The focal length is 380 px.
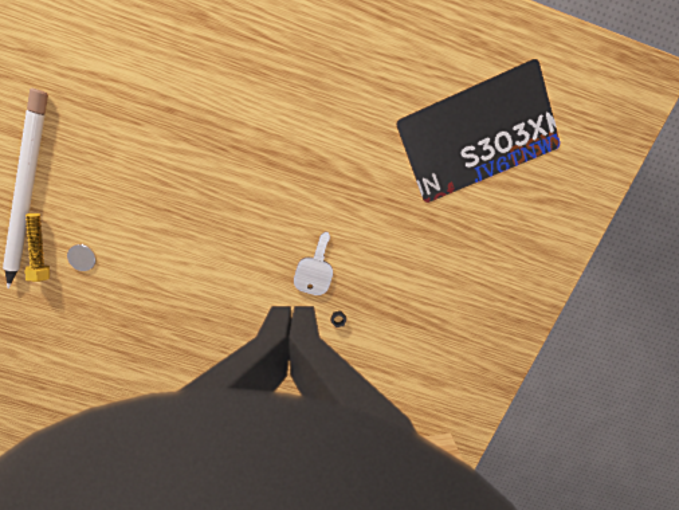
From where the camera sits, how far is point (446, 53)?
22.1cm

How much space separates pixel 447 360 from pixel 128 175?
246mm

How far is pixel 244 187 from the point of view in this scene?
23.4 centimetres

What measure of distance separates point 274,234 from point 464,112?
136mm

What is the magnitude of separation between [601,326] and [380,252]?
97.6 centimetres

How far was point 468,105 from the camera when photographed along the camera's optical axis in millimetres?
229

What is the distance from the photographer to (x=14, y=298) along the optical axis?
24.4cm

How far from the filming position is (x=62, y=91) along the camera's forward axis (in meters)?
0.211

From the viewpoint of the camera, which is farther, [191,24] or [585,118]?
[585,118]

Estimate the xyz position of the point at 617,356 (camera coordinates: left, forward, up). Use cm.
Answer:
(-69.2, 101.7, -25.3)

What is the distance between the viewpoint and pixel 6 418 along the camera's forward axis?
269 mm

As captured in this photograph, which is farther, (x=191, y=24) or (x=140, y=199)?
(x=140, y=199)

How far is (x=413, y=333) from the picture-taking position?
0.269 m

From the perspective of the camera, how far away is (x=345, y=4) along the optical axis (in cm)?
21.0

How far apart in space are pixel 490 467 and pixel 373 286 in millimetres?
1081

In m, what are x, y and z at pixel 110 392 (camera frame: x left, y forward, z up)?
(0.168, 0.268, -0.101)
